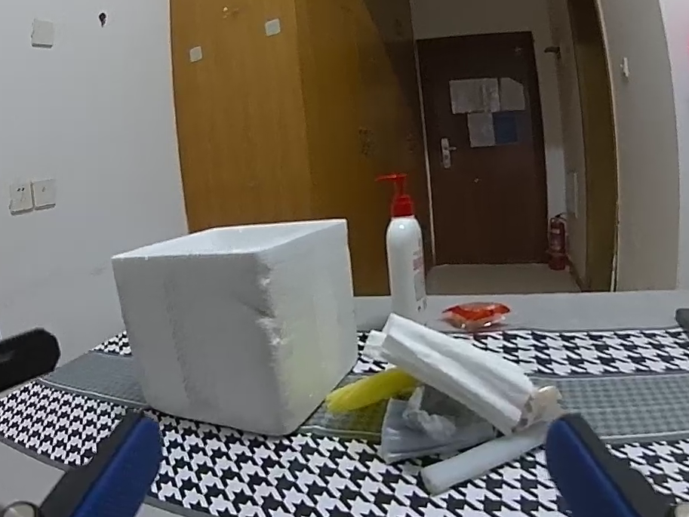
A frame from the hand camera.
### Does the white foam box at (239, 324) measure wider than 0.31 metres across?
no

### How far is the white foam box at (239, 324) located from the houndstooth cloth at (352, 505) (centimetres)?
approximately 16.2 centimetres

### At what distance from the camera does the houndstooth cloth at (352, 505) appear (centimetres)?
approximately 28.6 centimetres

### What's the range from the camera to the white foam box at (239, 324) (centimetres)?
approximately 35.6 centimetres

